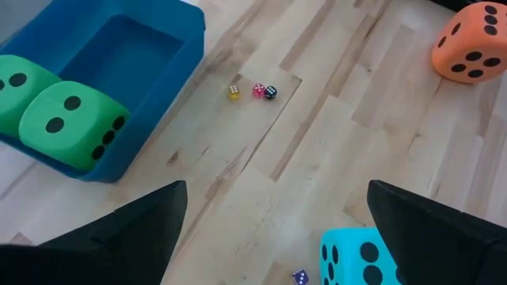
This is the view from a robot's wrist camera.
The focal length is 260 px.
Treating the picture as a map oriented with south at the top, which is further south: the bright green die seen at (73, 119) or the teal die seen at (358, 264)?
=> the bright green die
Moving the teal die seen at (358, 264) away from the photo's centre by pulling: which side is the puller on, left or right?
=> right
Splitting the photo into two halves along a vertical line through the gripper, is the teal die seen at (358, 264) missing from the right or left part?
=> left
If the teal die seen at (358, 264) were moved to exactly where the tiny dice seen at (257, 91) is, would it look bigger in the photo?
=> no
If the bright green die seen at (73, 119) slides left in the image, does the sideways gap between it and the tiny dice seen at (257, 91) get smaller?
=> no
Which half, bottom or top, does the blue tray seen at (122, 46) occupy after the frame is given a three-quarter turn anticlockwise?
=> top
